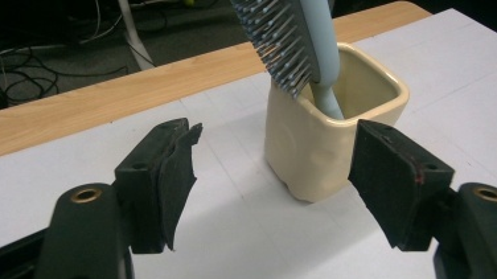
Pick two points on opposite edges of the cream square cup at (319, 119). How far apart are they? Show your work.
True size ≈ 12.5 cm
Edge pixels: (277, 175), (369, 56)
Size in the image = √((369 - 277)² + (175 - 56)²) = 150 px
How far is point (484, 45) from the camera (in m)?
0.448
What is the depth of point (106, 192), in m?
0.074
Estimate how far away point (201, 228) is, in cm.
24.5
